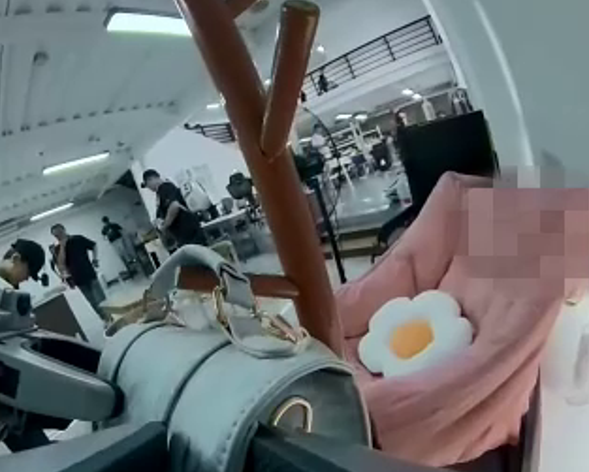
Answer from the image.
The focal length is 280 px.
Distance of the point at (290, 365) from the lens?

101 mm.

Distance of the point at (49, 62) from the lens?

1712 mm.

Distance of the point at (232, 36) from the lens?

161 mm.

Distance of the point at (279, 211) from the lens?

175 mm.

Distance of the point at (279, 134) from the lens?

157 mm.

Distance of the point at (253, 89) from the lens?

161 mm.

